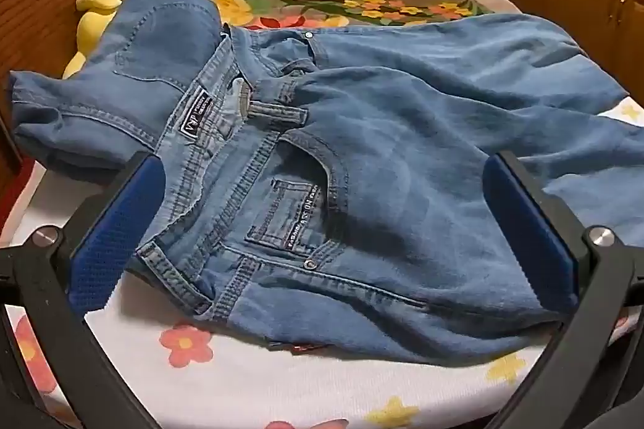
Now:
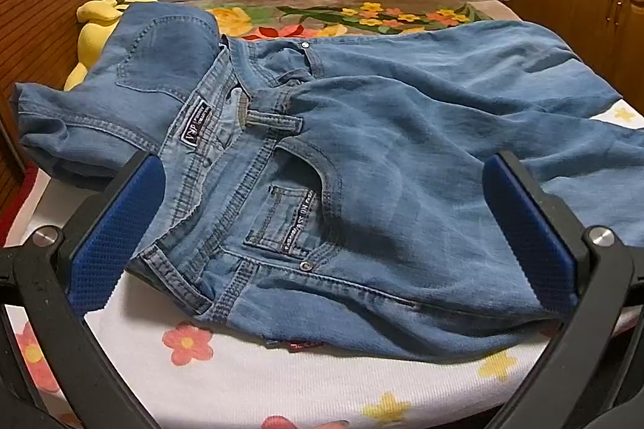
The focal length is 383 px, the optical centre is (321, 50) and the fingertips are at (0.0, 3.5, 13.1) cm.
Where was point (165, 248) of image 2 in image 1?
[163, 245]
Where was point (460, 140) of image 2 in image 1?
[468, 134]
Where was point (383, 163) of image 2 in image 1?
[390, 157]
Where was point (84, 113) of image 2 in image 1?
[80, 102]
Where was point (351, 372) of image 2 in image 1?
[356, 375]
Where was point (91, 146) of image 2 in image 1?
[87, 136]
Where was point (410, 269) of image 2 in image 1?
[419, 268]
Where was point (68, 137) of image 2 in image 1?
[63, 127]
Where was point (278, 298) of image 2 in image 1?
[280, 297]
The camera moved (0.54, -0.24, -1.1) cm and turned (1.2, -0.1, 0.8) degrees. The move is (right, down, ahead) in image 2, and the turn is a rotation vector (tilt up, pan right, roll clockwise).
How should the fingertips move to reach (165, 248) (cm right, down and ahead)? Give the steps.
Match in image 1: (163, 245)
Lens distortion: too large to triangulate
Depth by eye ≈ 22.0 cm
Right of the camera ≈ -10.7 cm
Down from the camera ≈ 13.5 cm
From the fingertips = (right, down, depth) - fingertips = (-10.7, 13.5, 22.0) - (0.0, 3.5, 13.1) = (-10.7, 10.0, 8.9) cm
Would the fingertips close on that exact spot? no
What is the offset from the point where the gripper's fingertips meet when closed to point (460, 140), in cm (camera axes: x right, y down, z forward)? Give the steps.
Match in image 1: (468, 134)
Lens distortion: too large to triangulate
Depth by eye ≈ 30.5 cm
Right of the camera ≈ 11.8 cm
Down from the camera ≈ 7.7 cm
From the fingertips = (right, down, depth) - fingertips = (11.8, 7.7, 30.5) - (0.0, 3.5, 13.1) = (11.8, 4.2, 17.4) cm
Would the fingertips close on that exact spot? no
